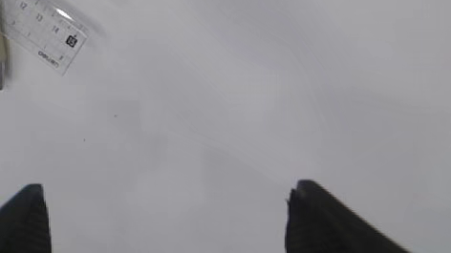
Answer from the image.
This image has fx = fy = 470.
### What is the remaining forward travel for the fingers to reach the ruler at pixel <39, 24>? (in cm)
Roughly 13.4 cm.

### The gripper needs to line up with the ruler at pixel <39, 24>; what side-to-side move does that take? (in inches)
2.4 in to the left.

